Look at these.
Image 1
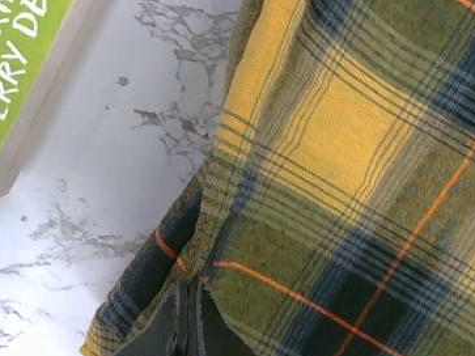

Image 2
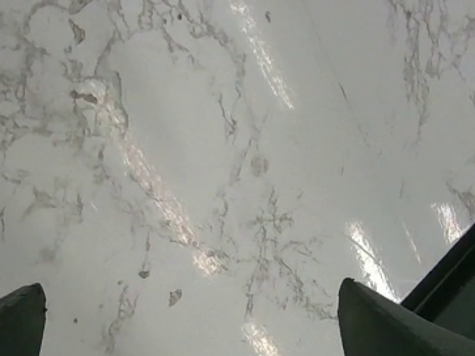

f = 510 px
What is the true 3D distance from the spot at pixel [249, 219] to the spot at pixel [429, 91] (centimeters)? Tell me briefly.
approx 17.6 cm
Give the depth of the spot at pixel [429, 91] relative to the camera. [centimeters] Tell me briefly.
Somewhere near 39.2 cm.
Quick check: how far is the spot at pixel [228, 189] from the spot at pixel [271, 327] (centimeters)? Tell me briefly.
Straight line: 10.1 cm.
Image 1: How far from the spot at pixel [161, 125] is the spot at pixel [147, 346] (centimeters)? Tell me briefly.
Roughly 14.7 cm.
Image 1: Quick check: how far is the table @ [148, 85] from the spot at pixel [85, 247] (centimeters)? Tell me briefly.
~8.0 cm
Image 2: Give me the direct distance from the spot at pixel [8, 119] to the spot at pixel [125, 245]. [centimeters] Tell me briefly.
Somewhere around 8.7 cm.
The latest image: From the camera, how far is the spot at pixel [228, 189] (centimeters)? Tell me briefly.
Its depth is about 30.5 cm.
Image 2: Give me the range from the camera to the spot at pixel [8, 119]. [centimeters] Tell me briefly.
Somewhere near 23.6 cm.
